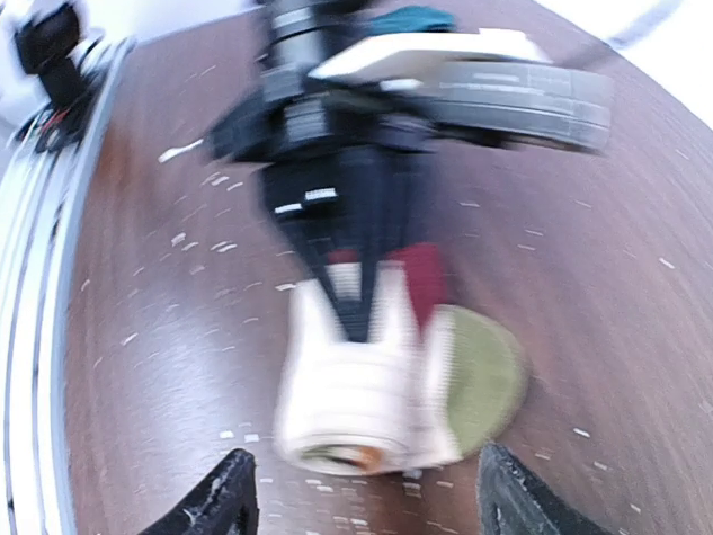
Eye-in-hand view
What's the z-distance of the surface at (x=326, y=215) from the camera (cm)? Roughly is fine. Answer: 16
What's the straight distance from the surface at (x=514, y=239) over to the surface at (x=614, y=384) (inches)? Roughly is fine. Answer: 4
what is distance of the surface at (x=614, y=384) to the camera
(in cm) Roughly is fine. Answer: 17
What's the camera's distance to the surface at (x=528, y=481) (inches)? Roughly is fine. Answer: 3
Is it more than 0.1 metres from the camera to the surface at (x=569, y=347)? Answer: Yes
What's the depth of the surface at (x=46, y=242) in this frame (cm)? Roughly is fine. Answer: 24
